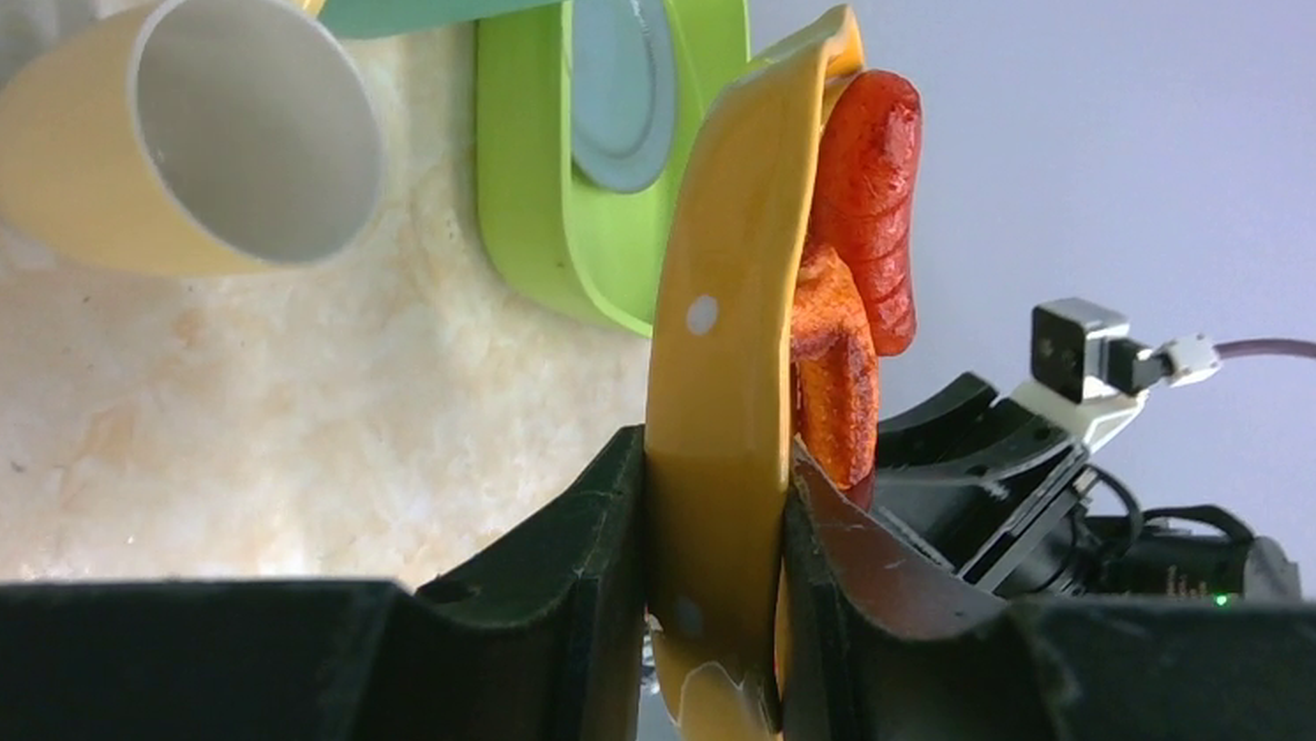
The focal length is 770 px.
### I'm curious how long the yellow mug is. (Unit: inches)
around 4.5 in

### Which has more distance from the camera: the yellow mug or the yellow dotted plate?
the yellow mug

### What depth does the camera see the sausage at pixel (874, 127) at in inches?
around 5.9 in

